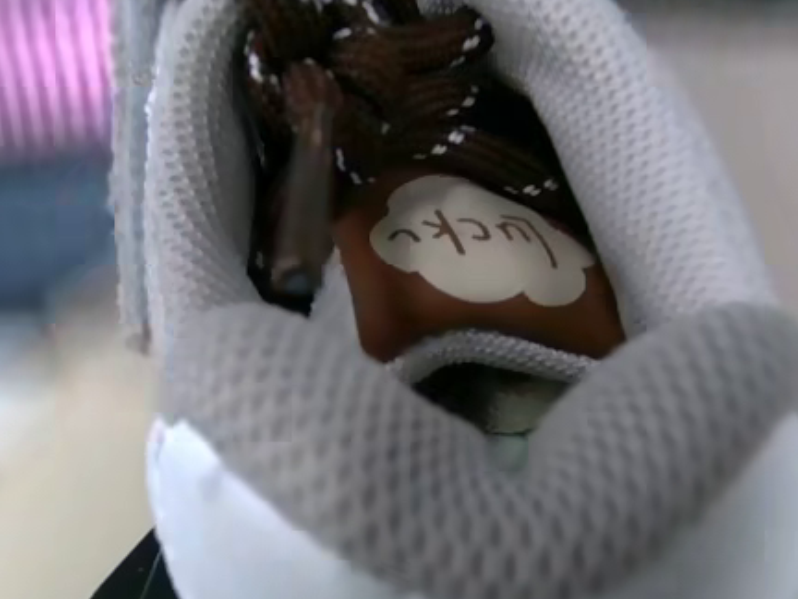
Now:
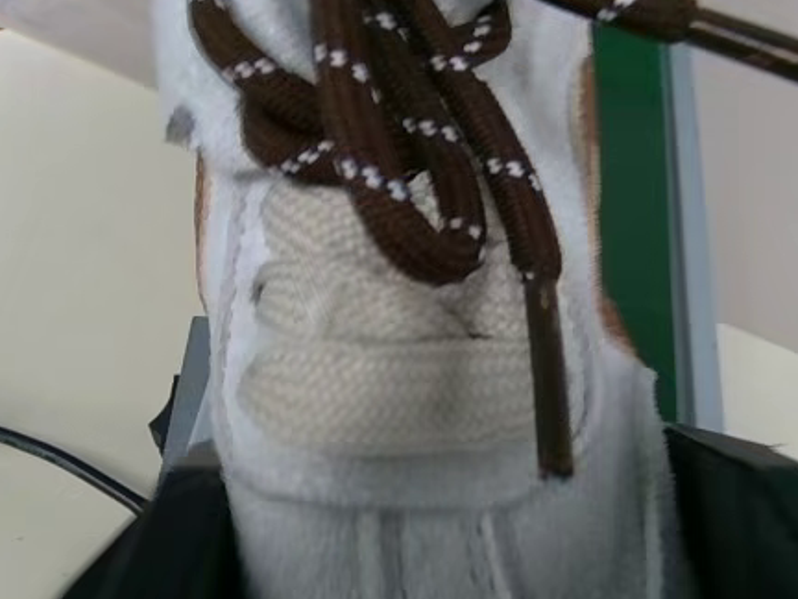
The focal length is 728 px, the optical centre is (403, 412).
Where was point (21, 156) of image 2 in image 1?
[117, 478]
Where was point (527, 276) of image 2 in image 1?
moved
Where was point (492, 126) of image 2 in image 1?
moved
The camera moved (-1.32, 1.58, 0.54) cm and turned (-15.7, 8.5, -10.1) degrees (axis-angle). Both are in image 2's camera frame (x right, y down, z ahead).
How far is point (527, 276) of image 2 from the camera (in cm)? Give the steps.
Match in image 1: it moved, so can't triangulate
Depth ≈ 7.0 cm
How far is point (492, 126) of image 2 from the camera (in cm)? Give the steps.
Match in image 1: it moved, so can't triangulate
Depth ≈ 7.3 cm
